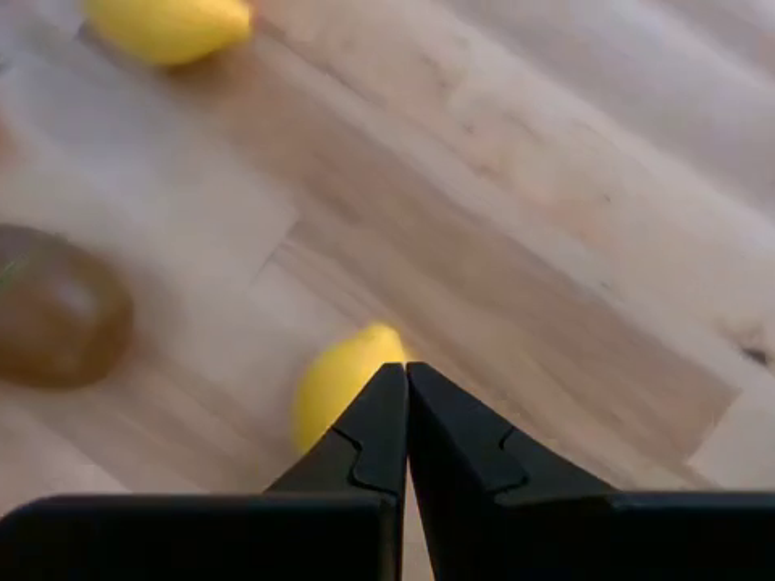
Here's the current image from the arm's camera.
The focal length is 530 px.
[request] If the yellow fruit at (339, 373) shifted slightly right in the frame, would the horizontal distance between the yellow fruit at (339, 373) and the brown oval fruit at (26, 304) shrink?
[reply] no
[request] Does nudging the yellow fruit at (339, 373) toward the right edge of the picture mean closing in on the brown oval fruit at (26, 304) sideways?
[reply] no
